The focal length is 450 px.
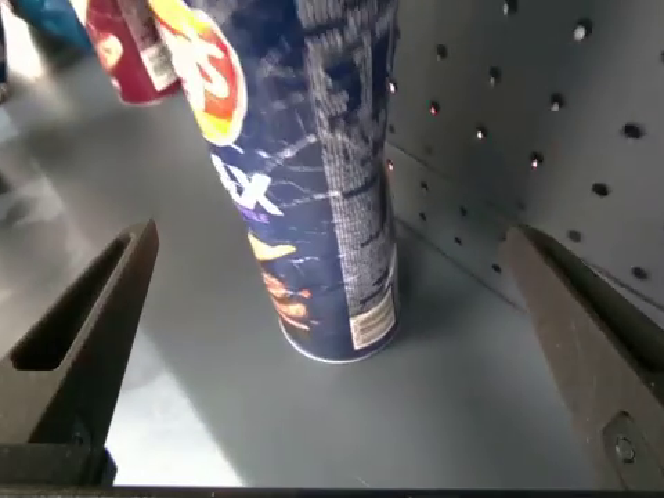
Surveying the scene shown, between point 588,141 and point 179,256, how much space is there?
0.225 meters

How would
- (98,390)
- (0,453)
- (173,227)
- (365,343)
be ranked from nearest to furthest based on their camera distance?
(0,453) < (98,390) < (365,343) < (173,227)

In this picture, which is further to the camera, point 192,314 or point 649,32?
point 192,314

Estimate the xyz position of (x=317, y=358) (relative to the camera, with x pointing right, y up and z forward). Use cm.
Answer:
(-0.8, -5.6, 23.0)

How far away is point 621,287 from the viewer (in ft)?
0.583

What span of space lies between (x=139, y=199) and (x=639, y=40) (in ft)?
0.952

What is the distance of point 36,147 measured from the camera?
36.1cm

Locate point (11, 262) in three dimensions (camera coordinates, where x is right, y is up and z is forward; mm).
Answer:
(-219, -9, 292)

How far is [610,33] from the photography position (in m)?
0.130

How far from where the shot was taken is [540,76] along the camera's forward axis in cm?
15.4

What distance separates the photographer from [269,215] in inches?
5.50

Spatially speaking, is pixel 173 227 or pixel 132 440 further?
pixel 173 227

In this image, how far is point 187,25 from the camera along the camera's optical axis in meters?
0.096

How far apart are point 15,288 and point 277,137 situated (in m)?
0.258

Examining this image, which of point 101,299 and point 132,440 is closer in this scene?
point 101,299

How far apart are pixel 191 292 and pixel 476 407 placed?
16.6cm

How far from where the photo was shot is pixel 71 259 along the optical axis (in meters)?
0.288

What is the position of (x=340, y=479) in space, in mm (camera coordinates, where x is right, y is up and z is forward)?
(4, -102, 200)

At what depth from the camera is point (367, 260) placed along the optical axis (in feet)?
0.535

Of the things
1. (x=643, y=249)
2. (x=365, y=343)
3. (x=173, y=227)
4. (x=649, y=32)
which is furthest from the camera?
(x=173, y=227)

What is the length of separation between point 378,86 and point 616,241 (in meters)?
0.112

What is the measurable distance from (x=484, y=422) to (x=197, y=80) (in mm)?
185

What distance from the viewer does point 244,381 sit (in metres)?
0.230
